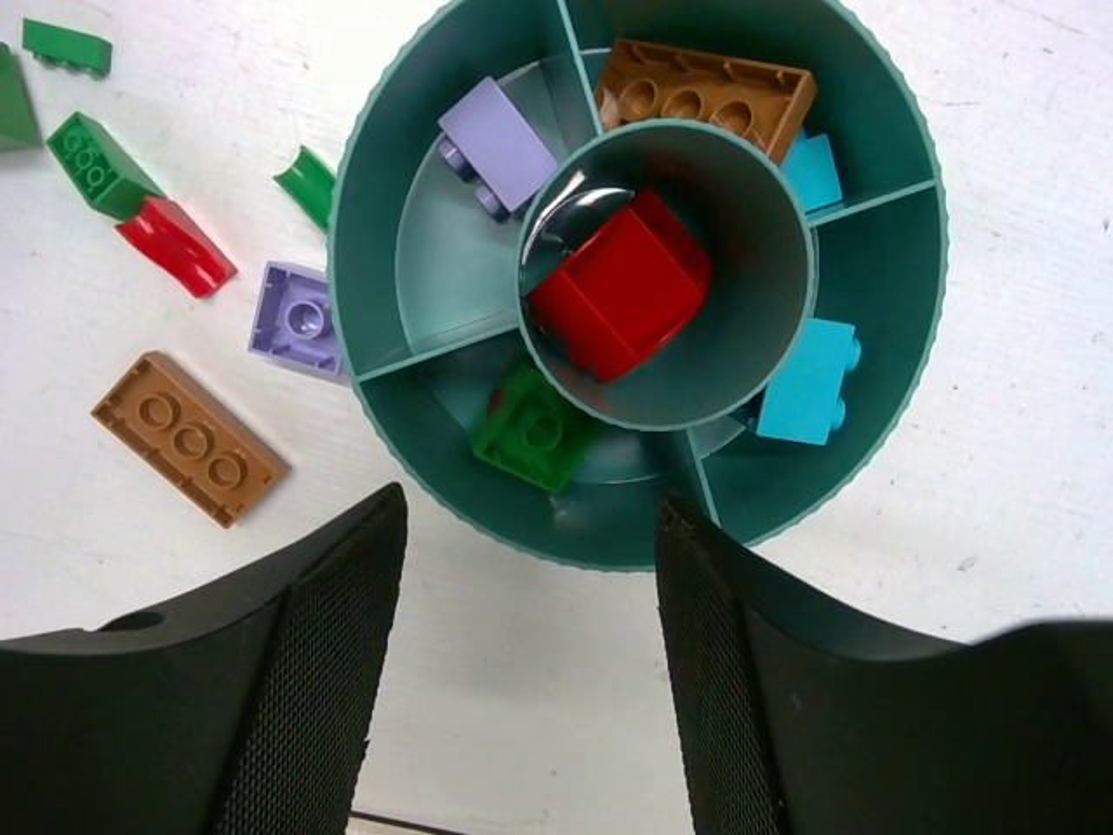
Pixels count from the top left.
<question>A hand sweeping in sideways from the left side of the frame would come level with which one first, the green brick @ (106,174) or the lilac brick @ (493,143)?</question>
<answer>the green brick</answer>
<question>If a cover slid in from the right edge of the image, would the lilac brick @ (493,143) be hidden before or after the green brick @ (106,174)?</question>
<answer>before</answer>
